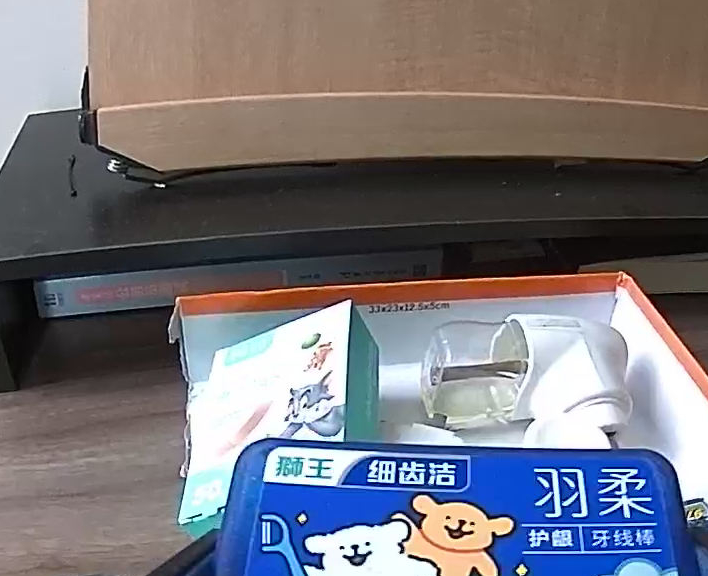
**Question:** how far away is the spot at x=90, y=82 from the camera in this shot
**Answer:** About 0.357 m.

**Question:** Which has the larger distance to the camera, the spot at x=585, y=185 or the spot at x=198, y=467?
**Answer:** The spot at x=585, y=185.

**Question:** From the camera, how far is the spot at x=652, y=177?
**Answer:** About 0.413 m.

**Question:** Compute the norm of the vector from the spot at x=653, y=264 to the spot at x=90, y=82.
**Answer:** About 0.334 m.

